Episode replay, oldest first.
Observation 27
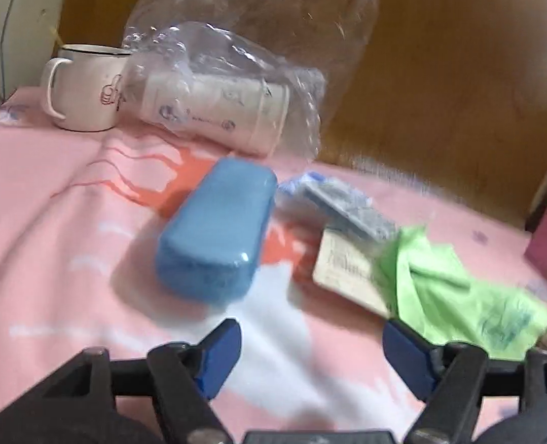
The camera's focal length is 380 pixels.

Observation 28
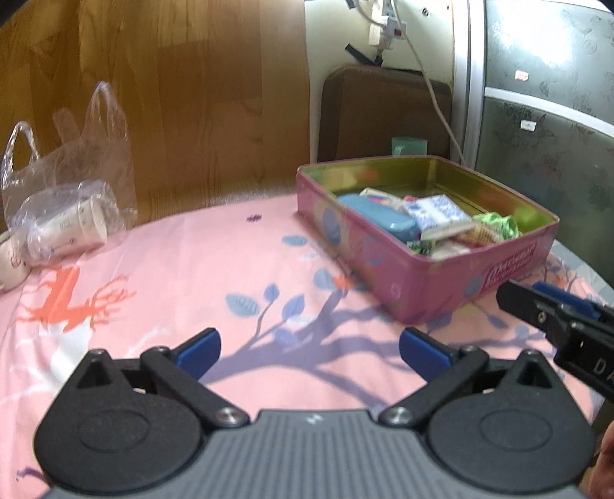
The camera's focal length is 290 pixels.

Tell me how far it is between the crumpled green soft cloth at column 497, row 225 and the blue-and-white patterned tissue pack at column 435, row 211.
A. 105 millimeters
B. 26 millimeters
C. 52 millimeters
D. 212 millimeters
A
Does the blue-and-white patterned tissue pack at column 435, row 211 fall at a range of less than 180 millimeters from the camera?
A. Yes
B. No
B
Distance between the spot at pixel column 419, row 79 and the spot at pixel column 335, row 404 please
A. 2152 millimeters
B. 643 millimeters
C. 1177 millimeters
B
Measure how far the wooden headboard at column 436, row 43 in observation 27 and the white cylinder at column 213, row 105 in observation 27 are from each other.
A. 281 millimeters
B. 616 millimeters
A
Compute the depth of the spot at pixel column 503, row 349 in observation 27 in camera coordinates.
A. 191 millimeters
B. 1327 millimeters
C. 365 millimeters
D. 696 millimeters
A
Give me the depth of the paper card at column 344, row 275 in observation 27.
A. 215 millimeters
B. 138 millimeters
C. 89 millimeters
A
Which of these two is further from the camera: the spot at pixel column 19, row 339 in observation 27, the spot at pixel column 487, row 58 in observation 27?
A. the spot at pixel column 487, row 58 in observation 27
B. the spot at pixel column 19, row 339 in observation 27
A
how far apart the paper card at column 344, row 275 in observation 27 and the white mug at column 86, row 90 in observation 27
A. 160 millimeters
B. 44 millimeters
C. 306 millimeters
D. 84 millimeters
C
